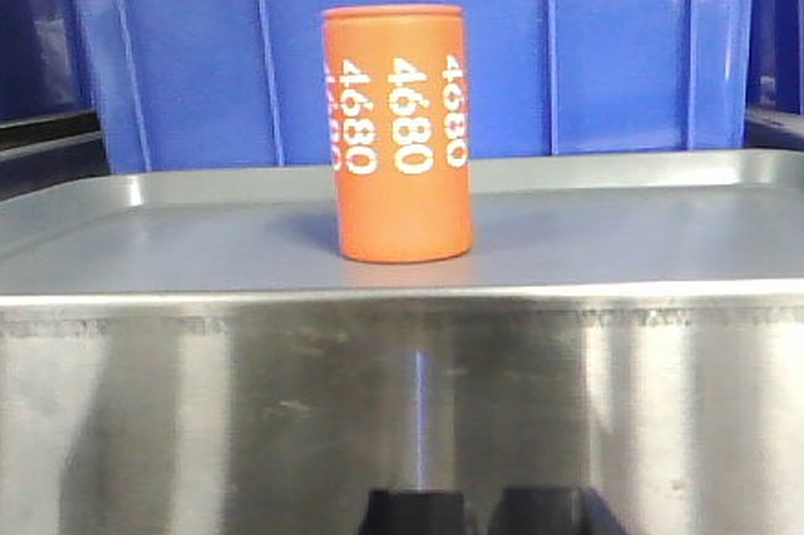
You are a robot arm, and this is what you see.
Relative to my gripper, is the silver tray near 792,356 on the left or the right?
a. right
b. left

a

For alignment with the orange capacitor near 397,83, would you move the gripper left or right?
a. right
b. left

b

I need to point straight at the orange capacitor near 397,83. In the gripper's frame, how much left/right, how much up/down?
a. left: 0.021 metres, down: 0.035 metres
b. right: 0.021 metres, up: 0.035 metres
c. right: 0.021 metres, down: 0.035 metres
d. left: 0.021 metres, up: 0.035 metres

d

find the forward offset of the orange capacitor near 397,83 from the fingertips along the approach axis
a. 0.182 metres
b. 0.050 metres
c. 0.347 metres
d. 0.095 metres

a

